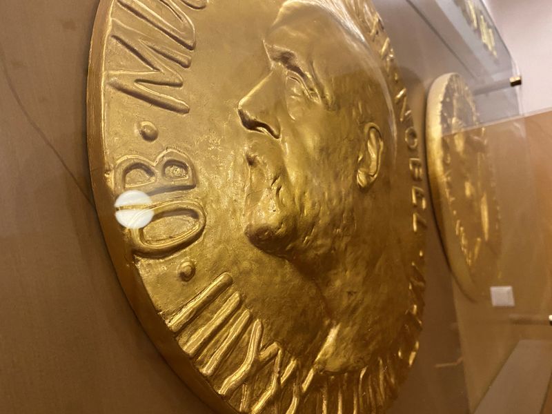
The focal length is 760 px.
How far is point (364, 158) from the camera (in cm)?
146.6
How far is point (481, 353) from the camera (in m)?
1.983
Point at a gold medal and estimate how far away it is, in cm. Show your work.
Location: (464, 185)
Opposite edges: (447, 76), (480, 297)
Size in pixels = √((480 − 447)² + (297 − 76)²) = 223 px
Physical size ≈ 58.0 cm
Distance = focal length × physical size / size in pixels = 760 × 58.0 / 223 = 197.7 cm
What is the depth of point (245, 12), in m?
1.293
